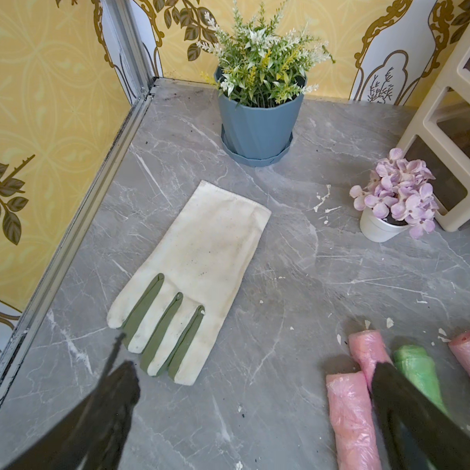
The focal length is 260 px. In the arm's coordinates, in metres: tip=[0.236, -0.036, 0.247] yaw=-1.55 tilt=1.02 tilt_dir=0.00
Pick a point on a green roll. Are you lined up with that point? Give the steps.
Green roll: at (412, 361)
Where the gripper would land if lowered straight down: (244, 392)
Gap right in the picture ≈ 0.186 m
Gap up in the picture ≈ 0.026 m
Picture right, in the arm's axes = (cos(yaw), sin(yaw)) = (cos(-1.55), sin(-1.55)) = (0.021, -1.000)
Picture up, in the arm's axes = (-sin(yaw), cos(yaw)) = (1.000, 0.021)
Move = gap right * picture right + gap up * picture up = 0.186 * (0.021, -1.000) + 0.026 * (1.000, 0.021) = (0.030, -0.185) m
Goal = tip + move = (0.236, -0.036) + (0.030, -0.185) = (0.266, -0.221) m
Distance to move = sqrt(0.030^2 + (-0.185)^2) = 0.187 m
Lined up (within 0.02 m)? 0.187 >= 0.02, so no
